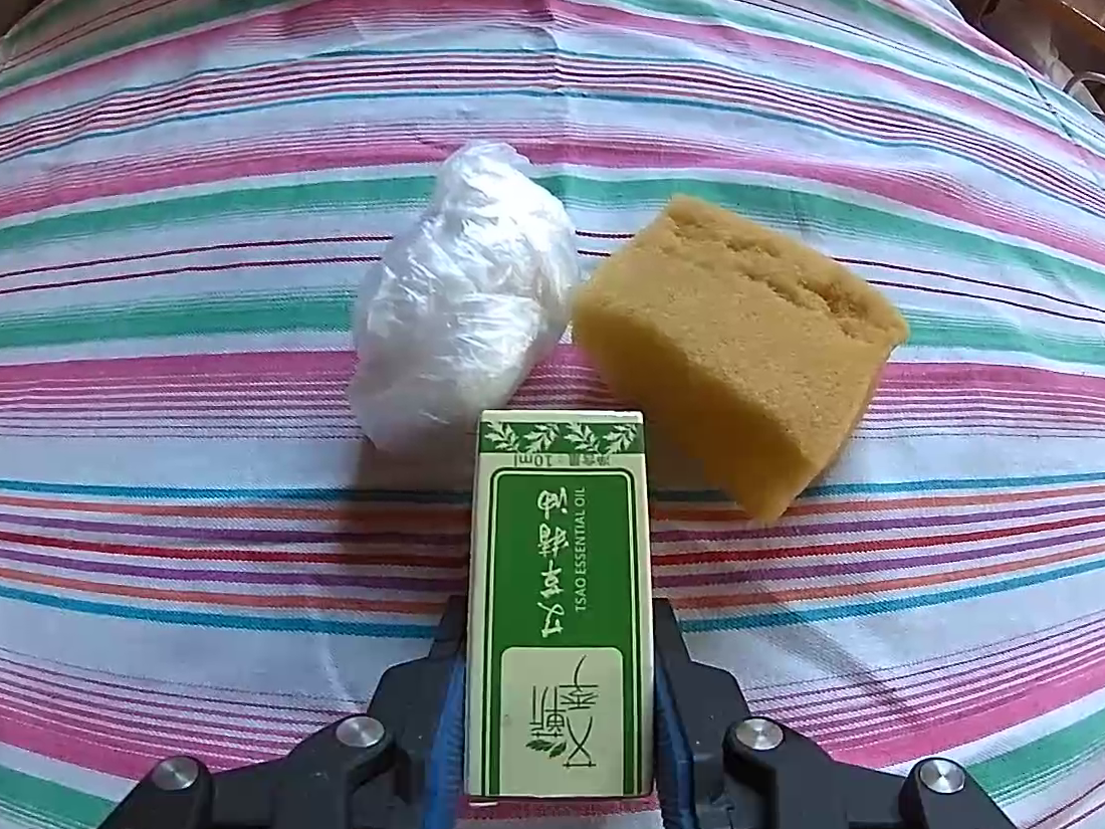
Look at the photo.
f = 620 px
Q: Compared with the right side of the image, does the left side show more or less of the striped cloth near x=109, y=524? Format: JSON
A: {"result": "more"}
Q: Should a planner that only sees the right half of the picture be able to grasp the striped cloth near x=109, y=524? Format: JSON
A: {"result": "no"}
